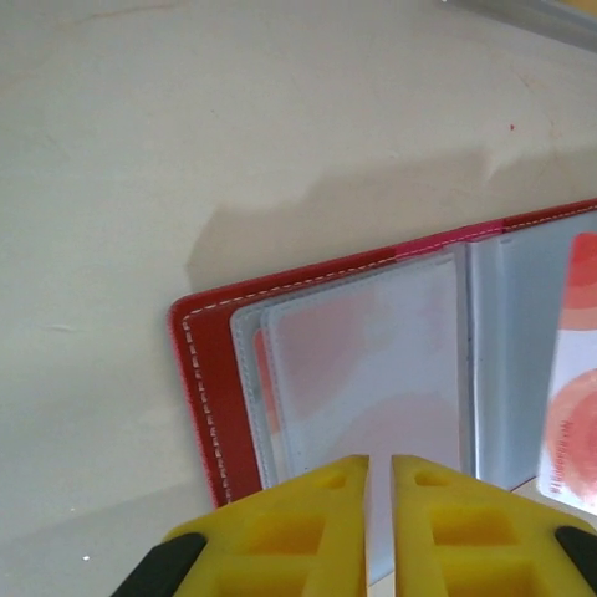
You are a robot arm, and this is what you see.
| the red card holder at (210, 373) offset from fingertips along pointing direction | 2.2 cm. |
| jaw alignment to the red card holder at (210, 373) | Left 3.8 cm, up 0.9 cm. |
